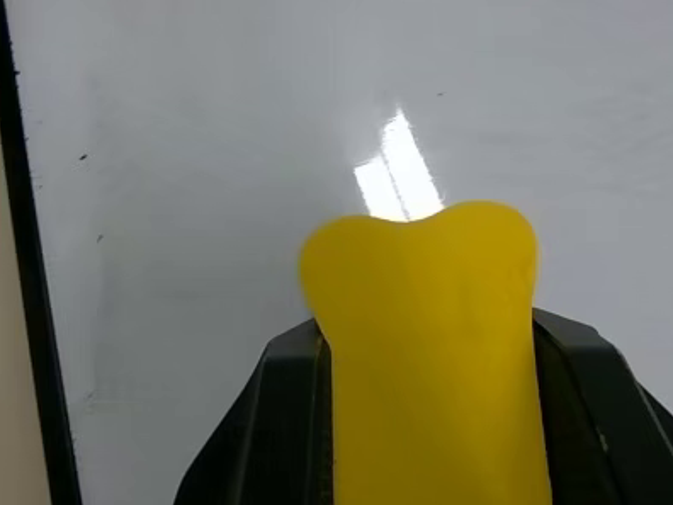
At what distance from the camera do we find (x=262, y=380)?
78 millimetres

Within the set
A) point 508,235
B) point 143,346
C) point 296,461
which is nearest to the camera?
point 296,461

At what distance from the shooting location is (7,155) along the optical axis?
0.137 m

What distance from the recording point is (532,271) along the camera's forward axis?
90mm

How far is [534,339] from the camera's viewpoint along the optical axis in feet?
0.282

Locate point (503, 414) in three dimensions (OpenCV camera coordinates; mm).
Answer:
(20, 19, 77)

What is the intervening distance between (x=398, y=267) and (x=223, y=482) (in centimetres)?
3.6

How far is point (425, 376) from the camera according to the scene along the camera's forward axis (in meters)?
0.080

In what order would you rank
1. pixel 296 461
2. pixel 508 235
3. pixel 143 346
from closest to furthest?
pixel 296 461, pixel 508 235, pixel 143 346

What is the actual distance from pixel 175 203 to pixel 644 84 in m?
0.099

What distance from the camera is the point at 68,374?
127 millimetres

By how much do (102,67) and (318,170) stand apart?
53 millimetres

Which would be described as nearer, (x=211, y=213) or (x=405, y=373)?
(x=405, y=373)

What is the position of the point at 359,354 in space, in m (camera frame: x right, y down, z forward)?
(0.003, 0.013, 0.083)

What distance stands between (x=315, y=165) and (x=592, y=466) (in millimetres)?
90

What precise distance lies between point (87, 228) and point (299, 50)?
0.058 metres

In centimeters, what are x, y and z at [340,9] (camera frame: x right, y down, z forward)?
(0.1, -5.3, 14.9)

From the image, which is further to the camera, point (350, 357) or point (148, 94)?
point (148, 94)

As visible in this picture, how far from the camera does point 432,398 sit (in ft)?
0.257

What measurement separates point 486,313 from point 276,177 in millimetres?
67

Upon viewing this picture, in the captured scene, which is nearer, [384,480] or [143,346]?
[384,480]

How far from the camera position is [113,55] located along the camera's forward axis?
0.484 ft

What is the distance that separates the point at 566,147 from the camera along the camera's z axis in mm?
134
